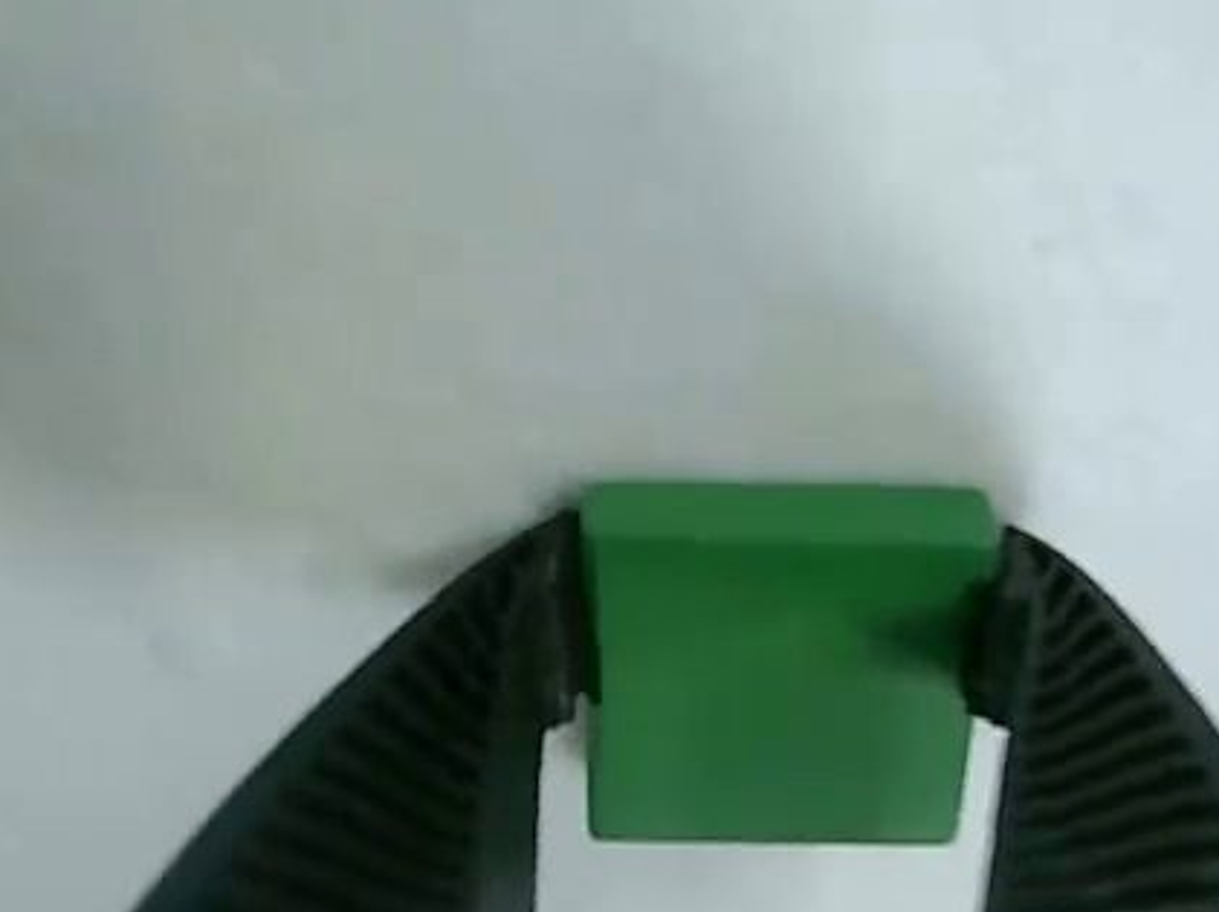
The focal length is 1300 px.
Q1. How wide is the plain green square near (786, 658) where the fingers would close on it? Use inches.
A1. 1.5 inches

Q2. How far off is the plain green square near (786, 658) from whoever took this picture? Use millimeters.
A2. 131 millimeters

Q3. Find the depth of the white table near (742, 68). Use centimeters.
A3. 11.2 centimeters

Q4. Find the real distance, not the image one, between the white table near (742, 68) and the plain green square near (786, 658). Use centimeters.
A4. 5.7 centimeters

